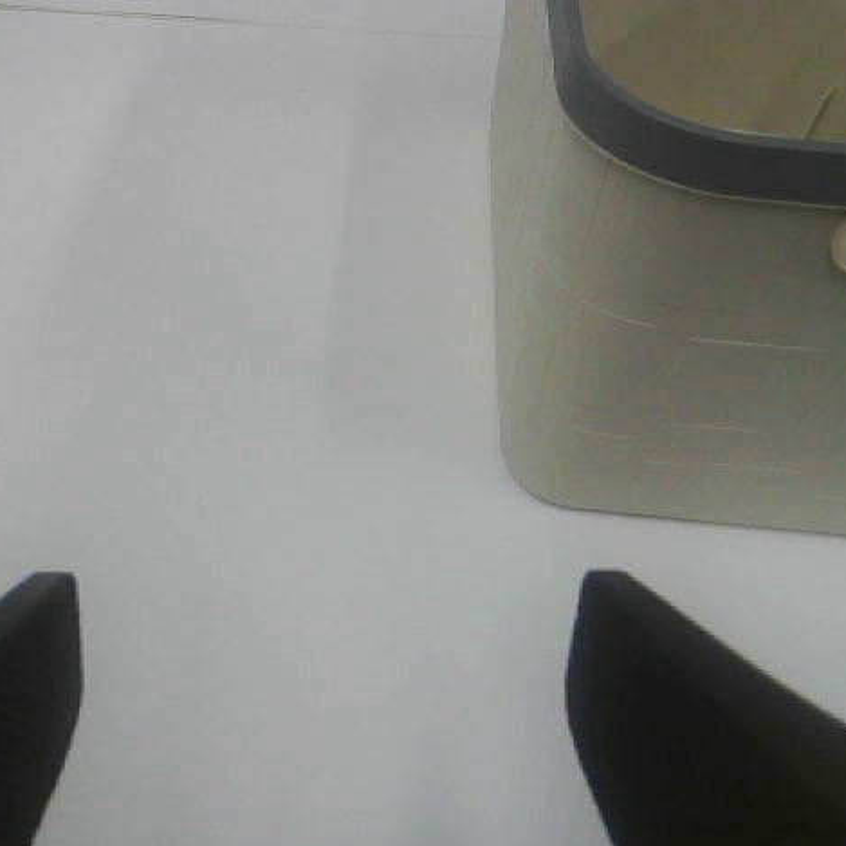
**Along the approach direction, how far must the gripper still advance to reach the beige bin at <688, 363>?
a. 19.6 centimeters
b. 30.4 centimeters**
a.

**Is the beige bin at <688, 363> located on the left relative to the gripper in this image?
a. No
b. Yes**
a.

